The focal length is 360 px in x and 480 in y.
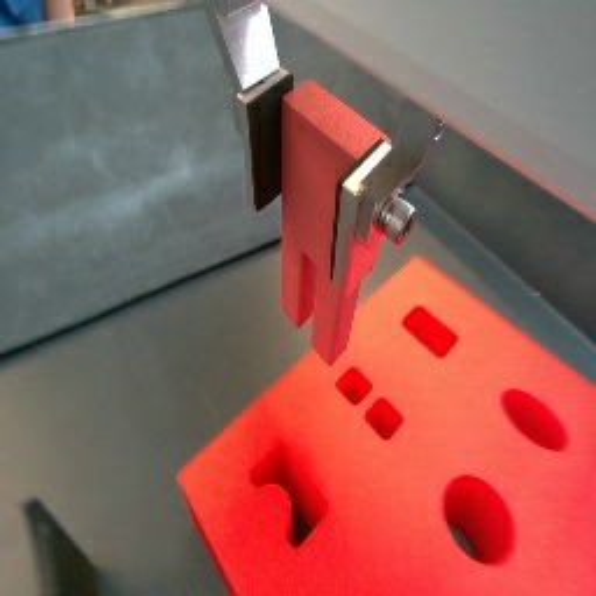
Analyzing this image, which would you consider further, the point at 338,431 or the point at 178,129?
the point at 178,129

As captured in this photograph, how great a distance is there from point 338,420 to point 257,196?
0.403ft

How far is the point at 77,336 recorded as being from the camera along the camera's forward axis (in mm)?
326

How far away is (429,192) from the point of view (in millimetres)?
452

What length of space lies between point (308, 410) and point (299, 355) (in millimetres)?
89

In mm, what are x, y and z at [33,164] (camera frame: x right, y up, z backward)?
(-232, 91, -324)

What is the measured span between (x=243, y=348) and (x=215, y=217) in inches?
4.57

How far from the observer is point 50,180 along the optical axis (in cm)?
32.7

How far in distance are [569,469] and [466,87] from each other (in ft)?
0.705

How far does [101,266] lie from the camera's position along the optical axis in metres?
0.336

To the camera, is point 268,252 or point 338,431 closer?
point 338,431

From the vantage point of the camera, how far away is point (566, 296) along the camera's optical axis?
33.4 cm

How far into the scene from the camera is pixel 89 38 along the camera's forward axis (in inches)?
13.72

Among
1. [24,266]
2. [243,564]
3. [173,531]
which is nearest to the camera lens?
[243,564]

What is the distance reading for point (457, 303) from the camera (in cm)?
28.0

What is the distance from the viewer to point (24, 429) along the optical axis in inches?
10.81

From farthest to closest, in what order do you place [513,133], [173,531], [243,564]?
1. [173,531]
2. [243,564]
3. [513,133]

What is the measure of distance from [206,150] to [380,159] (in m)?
0.302

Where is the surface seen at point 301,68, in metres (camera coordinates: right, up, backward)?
(0.012, 0.200, -0.421)

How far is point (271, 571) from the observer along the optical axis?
7.00 inches

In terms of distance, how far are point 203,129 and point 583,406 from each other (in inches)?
14.33

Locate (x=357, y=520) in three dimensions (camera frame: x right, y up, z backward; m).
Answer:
(0.035, -0.088, -0.191)

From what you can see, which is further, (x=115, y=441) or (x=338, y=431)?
(x=115, y=441)
